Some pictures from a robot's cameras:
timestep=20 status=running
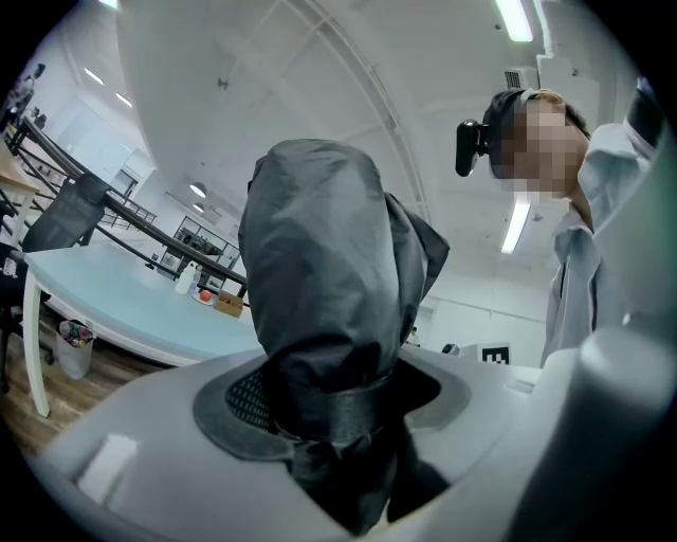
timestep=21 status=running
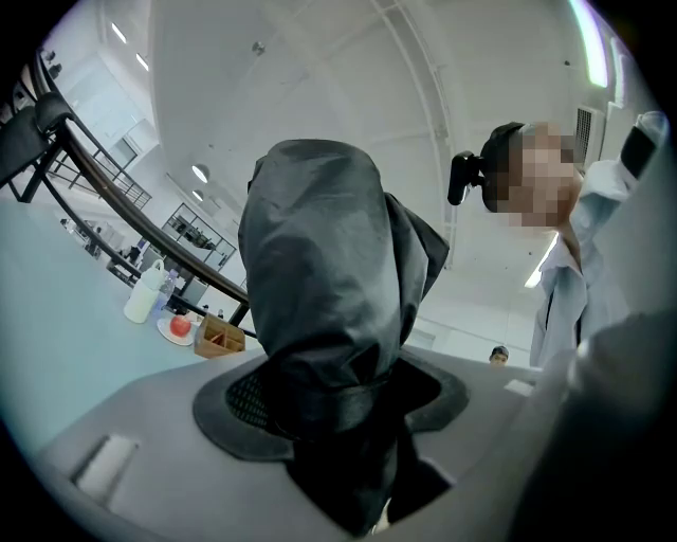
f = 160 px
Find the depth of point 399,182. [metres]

About 2.52 metres.

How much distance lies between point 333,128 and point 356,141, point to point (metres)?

It comes to 0.44 metres.

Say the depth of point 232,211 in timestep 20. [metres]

That's 5.83 metres.

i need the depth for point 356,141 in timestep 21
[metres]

The camera is 2.24 metres from point 356,141 in timestep 21.

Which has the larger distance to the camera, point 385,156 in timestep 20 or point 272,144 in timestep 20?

My answer is point 272,144 in timestep 20.

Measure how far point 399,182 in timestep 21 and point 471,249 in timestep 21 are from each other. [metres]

They're about 1.94 metres apart.

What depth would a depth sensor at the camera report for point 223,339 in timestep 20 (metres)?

Close to 0.62 metres.

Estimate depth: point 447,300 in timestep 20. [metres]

Around 3.01 metres.

